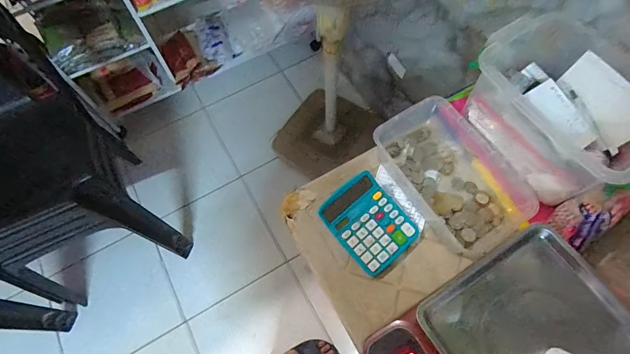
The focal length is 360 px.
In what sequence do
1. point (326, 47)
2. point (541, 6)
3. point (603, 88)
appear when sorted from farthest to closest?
point (326, 47) → point (541, 6) → point (603, 88)

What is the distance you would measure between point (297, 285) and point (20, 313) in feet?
2.75

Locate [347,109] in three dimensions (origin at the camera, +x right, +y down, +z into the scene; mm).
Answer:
(134, -278, 1449)

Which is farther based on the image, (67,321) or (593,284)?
(67,321)

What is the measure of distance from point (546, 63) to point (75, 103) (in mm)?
1264

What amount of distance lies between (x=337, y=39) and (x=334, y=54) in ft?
0.19

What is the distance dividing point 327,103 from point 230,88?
1.633ft

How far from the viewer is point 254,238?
138.9cm

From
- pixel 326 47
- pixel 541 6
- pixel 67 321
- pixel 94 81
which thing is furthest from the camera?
pixel 94 81

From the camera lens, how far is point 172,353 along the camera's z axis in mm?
1219

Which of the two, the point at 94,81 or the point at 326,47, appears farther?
the point at 94,81

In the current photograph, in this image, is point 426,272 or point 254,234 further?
point 254,234

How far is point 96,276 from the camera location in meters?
1.26

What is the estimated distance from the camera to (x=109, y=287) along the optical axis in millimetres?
1262

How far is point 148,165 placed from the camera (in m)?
1.43

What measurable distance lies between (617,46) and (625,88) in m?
0.09

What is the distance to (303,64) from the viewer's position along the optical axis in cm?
160.7

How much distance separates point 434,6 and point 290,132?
702 mm

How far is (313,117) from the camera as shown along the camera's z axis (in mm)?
1423

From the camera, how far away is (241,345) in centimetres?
119.4

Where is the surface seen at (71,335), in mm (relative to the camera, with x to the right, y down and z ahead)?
(-820, 533, 1211)

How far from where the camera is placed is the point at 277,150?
1428mm

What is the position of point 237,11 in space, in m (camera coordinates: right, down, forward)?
(-0.312, -0.671, 1.438)
